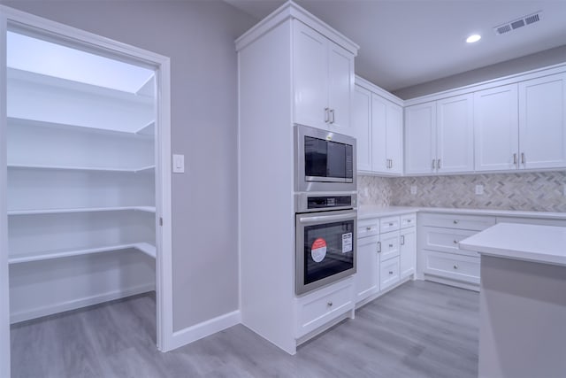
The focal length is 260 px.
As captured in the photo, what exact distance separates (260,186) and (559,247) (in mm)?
1679

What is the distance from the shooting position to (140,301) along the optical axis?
2.81 m

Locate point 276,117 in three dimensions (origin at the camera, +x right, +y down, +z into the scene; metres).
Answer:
(-0.05, -0.54, 1.95)

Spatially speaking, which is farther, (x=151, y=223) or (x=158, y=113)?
(x=151, y=223)

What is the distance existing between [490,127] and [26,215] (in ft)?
16.6

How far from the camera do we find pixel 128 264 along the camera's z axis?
2.98m

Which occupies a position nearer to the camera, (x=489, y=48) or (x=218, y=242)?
(x=218, y=242)

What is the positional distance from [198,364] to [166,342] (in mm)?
307

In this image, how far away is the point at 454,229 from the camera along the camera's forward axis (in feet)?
10.3

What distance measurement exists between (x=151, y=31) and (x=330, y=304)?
2.44 m

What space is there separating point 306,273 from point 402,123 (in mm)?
2948

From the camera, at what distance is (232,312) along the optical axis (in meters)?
2.26

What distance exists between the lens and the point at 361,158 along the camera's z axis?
3.08 m

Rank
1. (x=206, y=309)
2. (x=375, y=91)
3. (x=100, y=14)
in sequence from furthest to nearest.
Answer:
(x=375, y=91) → (x=206, y=309) → (x=100, y=14)

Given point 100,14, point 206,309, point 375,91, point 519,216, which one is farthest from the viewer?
point 375,91

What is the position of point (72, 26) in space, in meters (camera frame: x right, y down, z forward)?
(-1.24, -0.95, 1.53)

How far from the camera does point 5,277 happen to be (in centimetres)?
135

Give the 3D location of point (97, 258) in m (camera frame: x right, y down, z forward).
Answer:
(-1.98, 0.74, 2.80)

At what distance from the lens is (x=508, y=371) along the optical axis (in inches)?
44.4

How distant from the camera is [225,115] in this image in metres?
2.23

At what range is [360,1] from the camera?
2199mm

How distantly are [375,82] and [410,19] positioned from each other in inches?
60.5

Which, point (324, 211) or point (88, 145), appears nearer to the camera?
point (324, 211)
